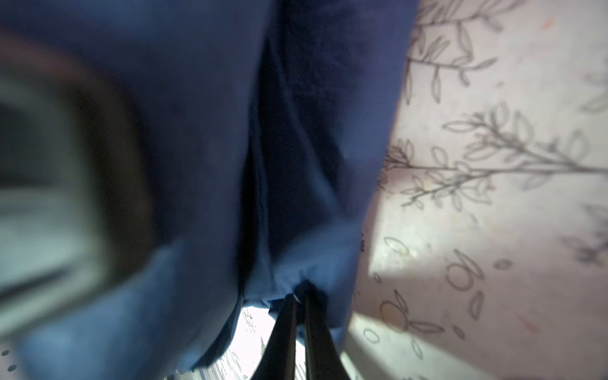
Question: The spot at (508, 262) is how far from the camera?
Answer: The camera is 47 mm from the spot at (508, 262).

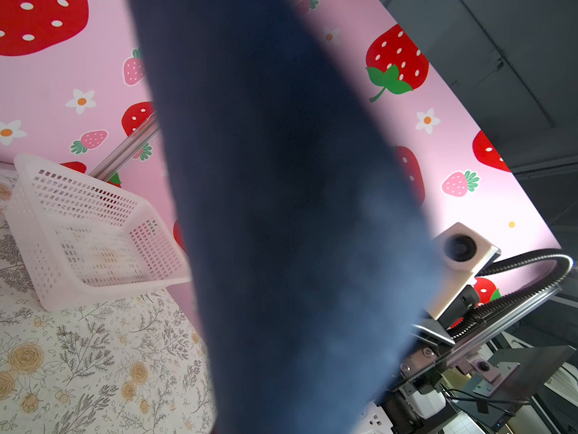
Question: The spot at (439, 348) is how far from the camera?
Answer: The camera is 206 mm from the spot at (439, 348).

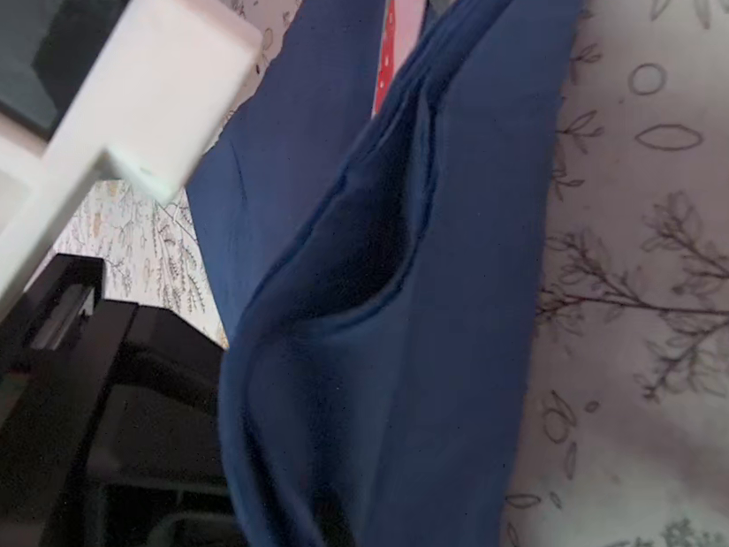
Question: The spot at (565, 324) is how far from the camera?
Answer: The camera is 129 mm from the spot at (565, 324).

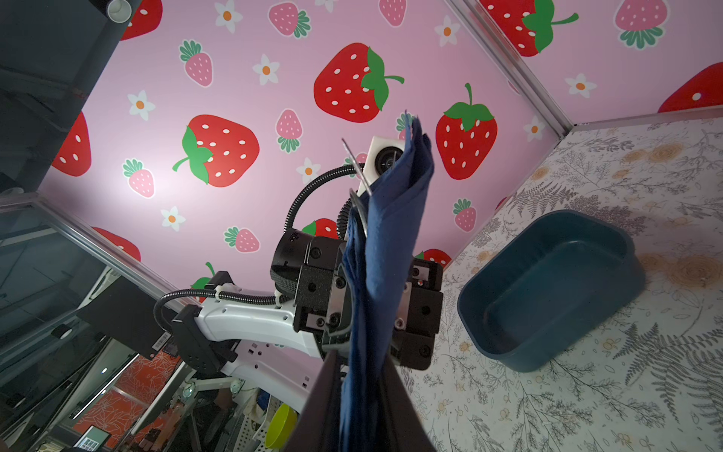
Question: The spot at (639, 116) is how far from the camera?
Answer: The camera is 518 mm from the spot at (639, 116).

